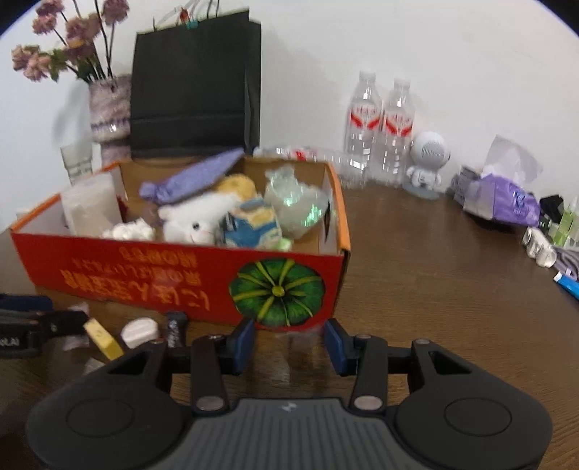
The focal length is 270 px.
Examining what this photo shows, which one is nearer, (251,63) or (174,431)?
(174,431)

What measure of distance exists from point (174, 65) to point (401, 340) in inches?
21.59

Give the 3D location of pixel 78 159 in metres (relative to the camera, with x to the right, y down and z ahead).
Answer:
(-0.500, -0.238, 0.453)

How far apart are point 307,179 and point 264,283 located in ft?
0.748

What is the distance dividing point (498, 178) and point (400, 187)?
213mm

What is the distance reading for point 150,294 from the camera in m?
0.180

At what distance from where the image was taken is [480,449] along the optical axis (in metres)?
0.033

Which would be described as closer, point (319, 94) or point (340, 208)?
point (340, 208)

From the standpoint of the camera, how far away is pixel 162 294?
17.8cm

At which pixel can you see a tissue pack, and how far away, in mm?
(503,203), 343 mm

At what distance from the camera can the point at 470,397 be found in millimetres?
50

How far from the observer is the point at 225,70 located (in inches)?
14.44

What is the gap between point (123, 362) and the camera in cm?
7.0

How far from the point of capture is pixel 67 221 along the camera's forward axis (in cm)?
21.9

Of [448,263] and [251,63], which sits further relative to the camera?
[251,63]

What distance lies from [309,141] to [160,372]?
55.1 centimetres

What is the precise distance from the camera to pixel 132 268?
0.542 ft

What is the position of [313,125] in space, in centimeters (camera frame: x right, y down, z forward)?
(4.7, -28.3, 51.3)

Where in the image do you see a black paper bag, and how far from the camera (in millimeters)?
(195, 87), 388 millimeters
